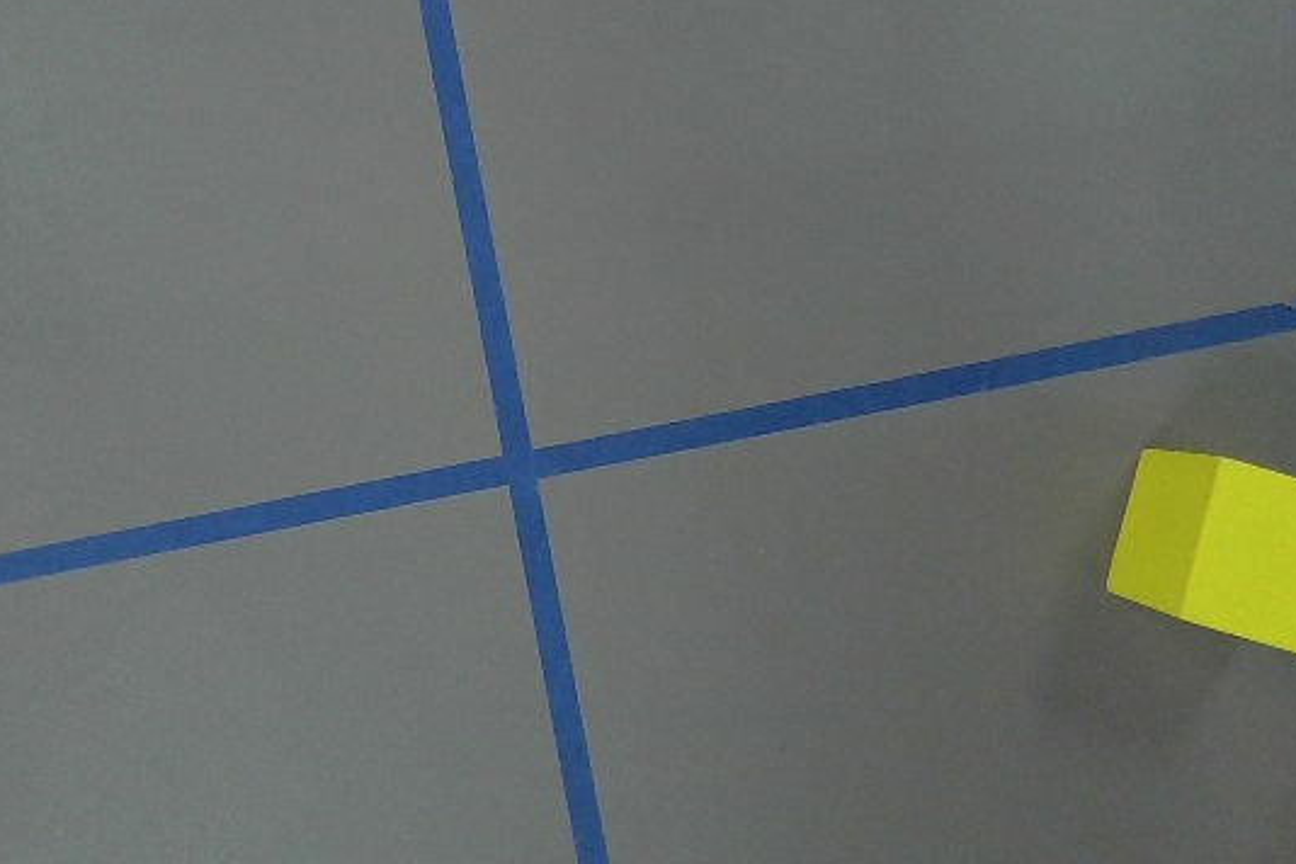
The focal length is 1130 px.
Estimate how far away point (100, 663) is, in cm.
38.4
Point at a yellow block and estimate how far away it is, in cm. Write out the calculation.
Location: (1234, 547)
Edge pixels: (1222, 629), (1267, 470)
Apparent size = sqrt((1267 - 1222)**2 + (629 - 470)**2) = 165 px
Actual size ~ 4.8 cm
Distance from the camera = focal length * actual size / apparent size = 1130 * 4.8 / 165 = 32.9 cm
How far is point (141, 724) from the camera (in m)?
0.383
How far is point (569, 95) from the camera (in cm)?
39.3
